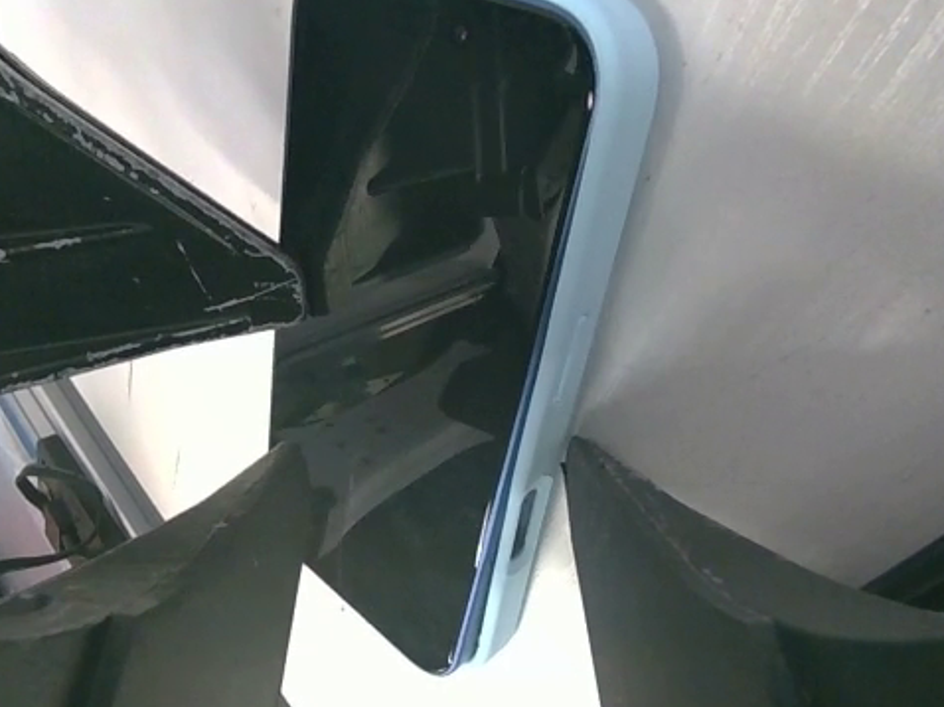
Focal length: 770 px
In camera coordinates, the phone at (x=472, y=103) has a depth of 12.3 centimetres.
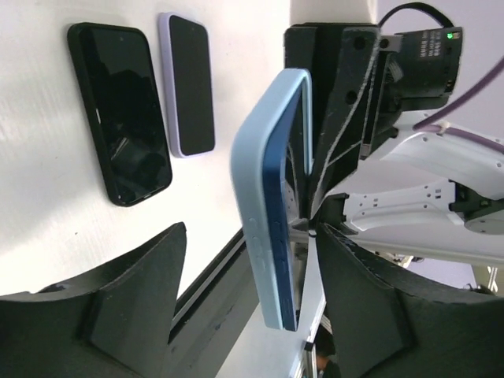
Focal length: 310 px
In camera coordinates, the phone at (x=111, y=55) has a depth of 25.0 centimetres.
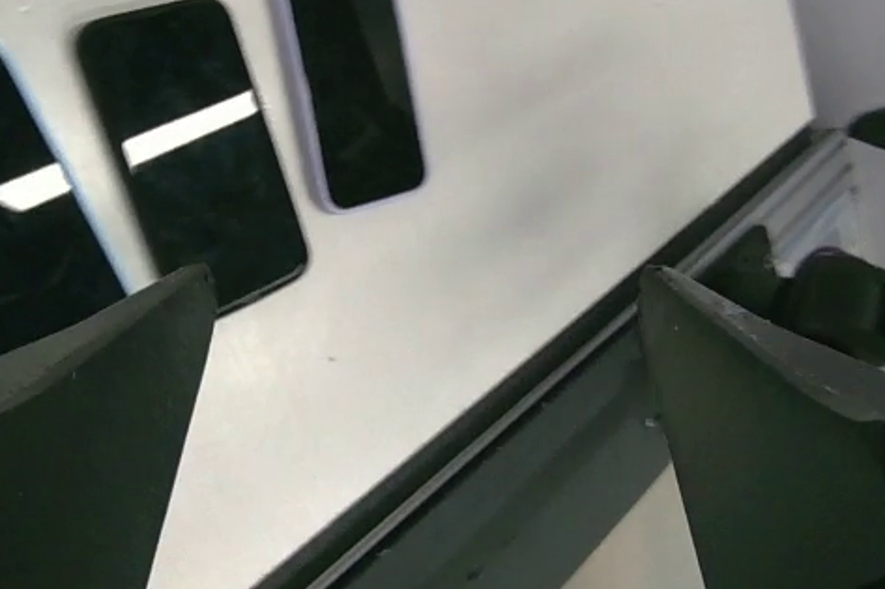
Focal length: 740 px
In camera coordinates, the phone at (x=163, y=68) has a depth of 34.0 centimetres.
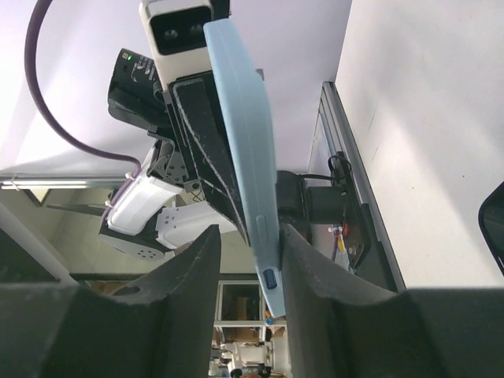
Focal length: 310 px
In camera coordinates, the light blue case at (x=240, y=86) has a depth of 9.6 centimetres.
